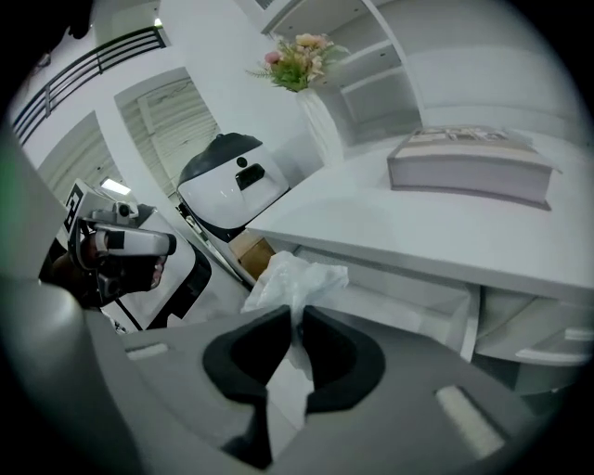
**Question:** Camera-to-spot at (329, 174) range? Report lengths in inches. A rough figure will do. Just the number.
**Answer:** 12

**Question:** Find the distance between the spot at (262, 180) and the spot at (342, 170). Report lengths in inches. A rough figure will do. Just the number.
**Answer:** 21

**Question:** Please compute the straight-line distance between the spot at (173, 275) and the spot at (319, 212). Report lengths in inches. A rough figure will do. Just the number.
**Answer:** 26

**Question:** The spot at (336, 228) is how far from the camera? Report lengths in inches. A rough figure will do. Just the number.
**Answer:** 6

**Question:** does the spot at (262, 180) exceed 20 in in distance from the camera
**Answer:** yes

**Question:** Is the camera closer to the spot at (173, 275) than to the spot at (310, 276)?
**Answer:** no

**Question:** Say whether the spot at (319, 212) is located less than 10 in from the camera that shot this.
**Answer:** yes

